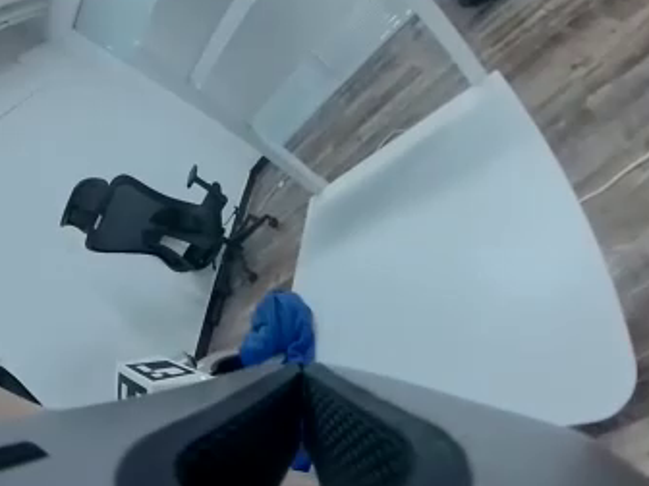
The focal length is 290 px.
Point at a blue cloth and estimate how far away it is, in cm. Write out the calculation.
Location: (284, 328)
Edge pixels: (250, 328), (313, 328)
Size in pixels = 313 - 250 = 63 px
Actual size ≈ 8.5 cm
Depth = focal length · actual size / size in pixels = 290 · 8.5 / 63 = 39.1 cm
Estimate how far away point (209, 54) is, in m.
0.395
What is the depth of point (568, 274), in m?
0.169
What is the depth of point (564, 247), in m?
0.179
